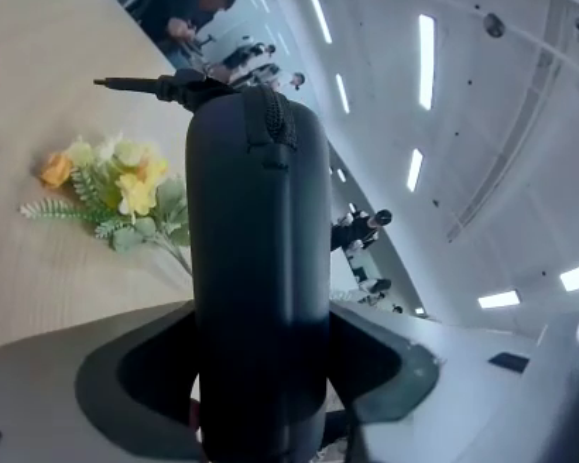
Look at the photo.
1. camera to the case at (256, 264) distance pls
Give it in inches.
About 3.3 inches.
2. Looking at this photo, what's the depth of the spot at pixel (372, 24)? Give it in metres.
About 2.917 metres.
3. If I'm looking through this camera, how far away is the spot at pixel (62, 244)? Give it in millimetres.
About 145 millimetres.
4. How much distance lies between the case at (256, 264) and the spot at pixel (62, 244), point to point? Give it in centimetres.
About 21.7 centimetres.
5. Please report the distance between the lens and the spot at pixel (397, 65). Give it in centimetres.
About 318.6 centimetres.
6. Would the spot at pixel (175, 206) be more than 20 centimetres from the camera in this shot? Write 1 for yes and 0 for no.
1
